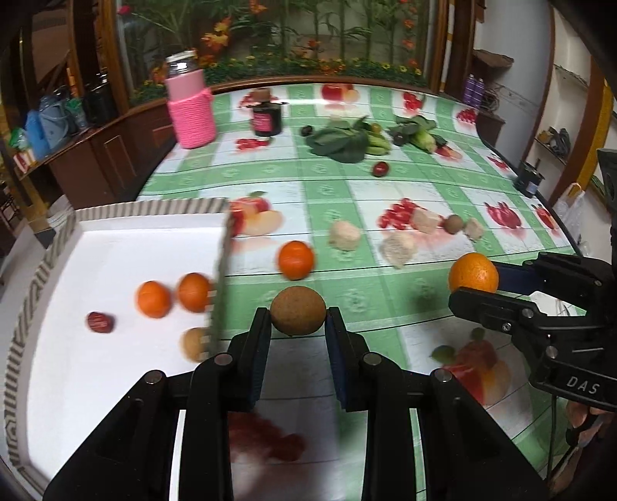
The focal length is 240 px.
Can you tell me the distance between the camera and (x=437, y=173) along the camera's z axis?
32.7cm

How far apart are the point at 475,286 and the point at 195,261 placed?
0.723 feet

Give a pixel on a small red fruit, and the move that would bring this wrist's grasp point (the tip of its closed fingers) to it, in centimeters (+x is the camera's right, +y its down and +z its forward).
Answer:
[100,322], offset (-16.8, 2.5, 1.5)

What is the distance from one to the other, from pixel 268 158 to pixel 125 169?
1259 mm

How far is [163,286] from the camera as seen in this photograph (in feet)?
0.56

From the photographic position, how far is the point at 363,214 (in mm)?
255

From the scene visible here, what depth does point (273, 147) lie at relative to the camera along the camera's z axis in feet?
1.20

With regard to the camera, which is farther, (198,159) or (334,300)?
(198,159)

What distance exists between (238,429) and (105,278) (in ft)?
0.63

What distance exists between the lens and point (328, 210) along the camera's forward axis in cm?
25.9

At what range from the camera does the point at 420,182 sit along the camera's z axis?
11.94 inches

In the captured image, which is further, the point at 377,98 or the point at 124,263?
the point at 377,98

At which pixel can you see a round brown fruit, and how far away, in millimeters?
(298, 311), 110 millimeters

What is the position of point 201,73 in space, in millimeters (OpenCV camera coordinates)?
(-163, -306, 297)

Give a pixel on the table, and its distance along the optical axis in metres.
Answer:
(347, 185), 0.292 metres

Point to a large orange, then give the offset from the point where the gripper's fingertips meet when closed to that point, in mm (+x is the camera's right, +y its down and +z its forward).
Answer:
(473,273), offset (99, -23, -25)

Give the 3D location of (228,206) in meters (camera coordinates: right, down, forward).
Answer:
(-0.065, -0.044, 0.215)

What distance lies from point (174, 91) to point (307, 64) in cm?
99.0

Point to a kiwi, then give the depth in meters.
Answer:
[453,224], 0.227 meters

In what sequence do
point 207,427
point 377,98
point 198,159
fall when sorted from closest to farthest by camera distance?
point 207,427 → point 198,159 → point 377,98

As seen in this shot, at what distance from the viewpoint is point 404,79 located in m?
1.01

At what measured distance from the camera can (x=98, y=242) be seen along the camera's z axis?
0.21m
